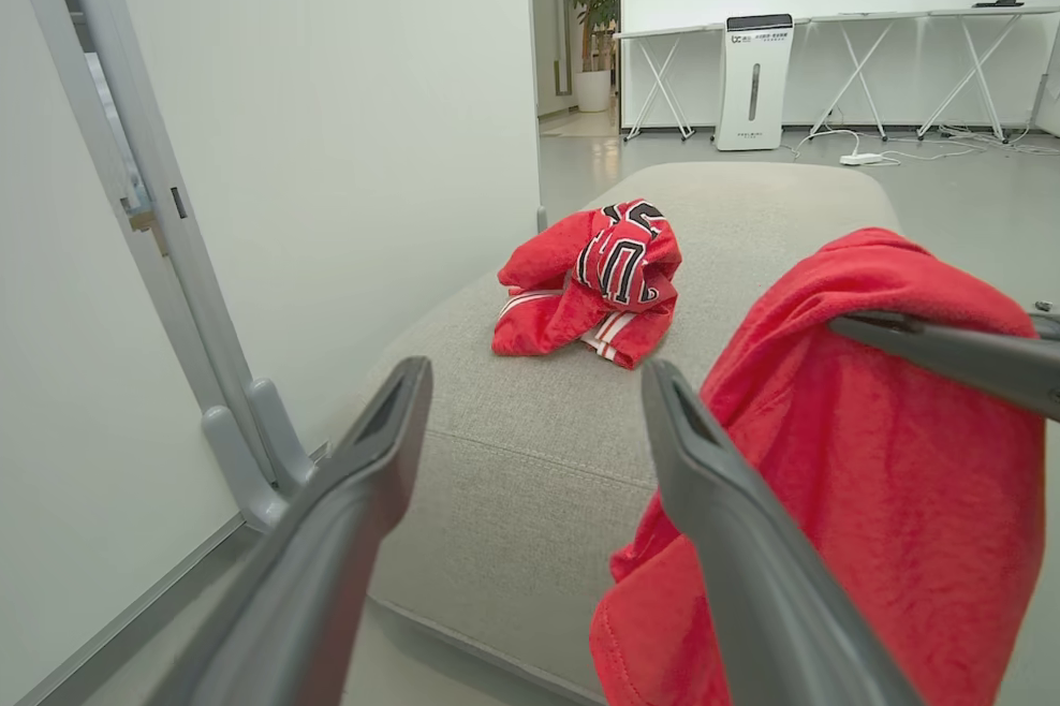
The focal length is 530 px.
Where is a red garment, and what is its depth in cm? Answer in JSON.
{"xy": [589, 270], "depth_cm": 41.1}
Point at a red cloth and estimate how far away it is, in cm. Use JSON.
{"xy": [899, 458], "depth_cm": 17.7}
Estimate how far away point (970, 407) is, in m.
0.17
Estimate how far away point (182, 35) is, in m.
0.53
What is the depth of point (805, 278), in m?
0.19
